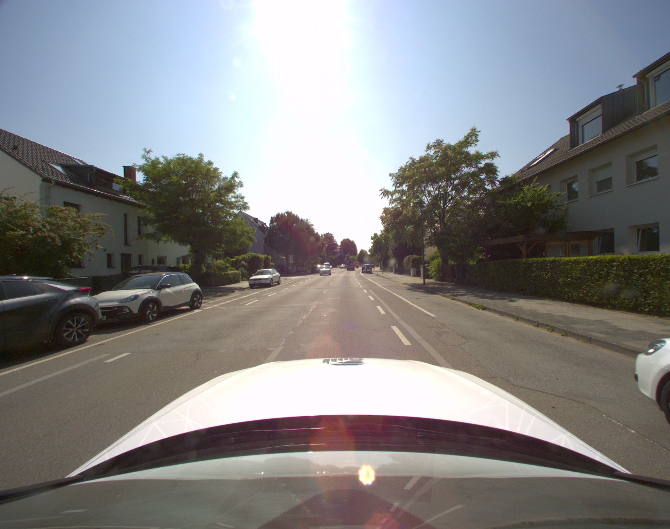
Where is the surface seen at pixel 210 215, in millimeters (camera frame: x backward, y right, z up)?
(-19068, -9848, 3601)

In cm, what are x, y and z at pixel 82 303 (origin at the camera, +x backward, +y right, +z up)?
(-572, -588, -92)

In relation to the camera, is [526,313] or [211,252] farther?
[211,252]

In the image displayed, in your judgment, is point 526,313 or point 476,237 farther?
point 476,237

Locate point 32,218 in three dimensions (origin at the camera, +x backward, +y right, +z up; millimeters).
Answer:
(-9252, -11332, 1611)

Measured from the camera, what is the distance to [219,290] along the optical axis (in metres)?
16.3

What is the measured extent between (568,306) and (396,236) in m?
12.2

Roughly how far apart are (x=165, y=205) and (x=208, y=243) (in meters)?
3.75

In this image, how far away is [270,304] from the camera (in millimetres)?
9639

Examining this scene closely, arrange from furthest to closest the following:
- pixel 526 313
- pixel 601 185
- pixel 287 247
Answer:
pixel 287 247 > pixel 601 185 > pixel 526 313

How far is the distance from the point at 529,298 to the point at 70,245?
17.4m

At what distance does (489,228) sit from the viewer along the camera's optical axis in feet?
46.2

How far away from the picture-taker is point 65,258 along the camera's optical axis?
34.3 ft

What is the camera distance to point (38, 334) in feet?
15.7

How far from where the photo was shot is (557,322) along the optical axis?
231 inches

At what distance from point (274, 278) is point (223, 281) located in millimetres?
4808

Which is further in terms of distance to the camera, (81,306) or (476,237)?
(476,237)

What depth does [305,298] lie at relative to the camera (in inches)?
444

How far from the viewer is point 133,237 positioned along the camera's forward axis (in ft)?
64.1

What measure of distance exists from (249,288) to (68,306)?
43.3 feet

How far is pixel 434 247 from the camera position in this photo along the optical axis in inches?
677

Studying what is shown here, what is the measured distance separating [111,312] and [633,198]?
64.1 feet

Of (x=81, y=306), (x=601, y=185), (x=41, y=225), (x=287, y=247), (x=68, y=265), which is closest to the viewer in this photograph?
(x=81, y=306)
